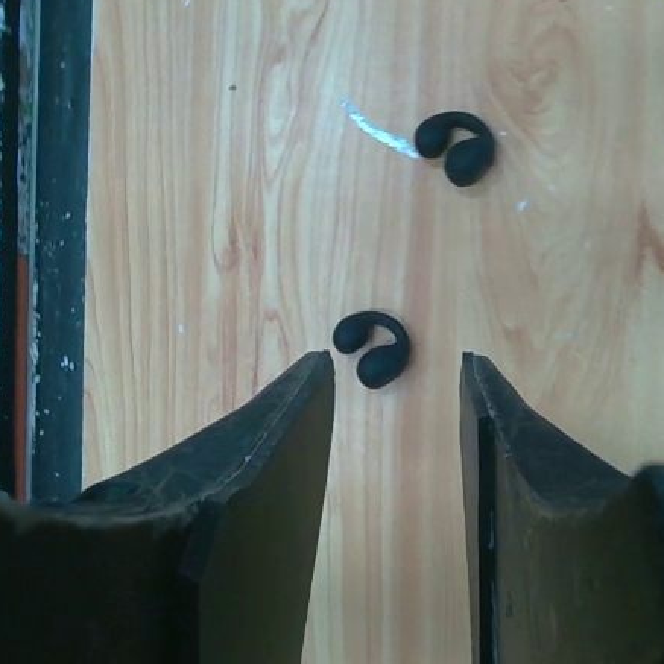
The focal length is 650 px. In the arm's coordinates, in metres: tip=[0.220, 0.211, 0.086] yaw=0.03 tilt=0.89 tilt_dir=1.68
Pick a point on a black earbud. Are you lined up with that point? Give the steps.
Black earbud: at (382, 363)
Spot straight below the gripper: (421, 350)
Offset right in the picture ≈ -0.012 m
Offset up in the picture ≈ -0.004 m
Picture right, in the arm's axes = (cos(yaw), sin(yaw)) = (cos(0.03), sin(0.03)) = (1.000, 0.030)
Picture up, in the arm's axes = (-sin(yaw), cos(yaw)) = (-0.030, 1.000)
Move = offset right × picture right + offset up × picture up = -0.012 × (1.000, 0.030) + (-0.004) × (-0.030, 1.000) = (-0.012, -0.004) m
Target = tip + move = (0.220, 0.211) + (-0.012, -0.004) = (0.208, 0.207) m
Distance to move = √((-0.012)² + (-0.004)²) = 0.013 m
Lined up (within 0.02 m)? 0.013 < 0.02, so yes
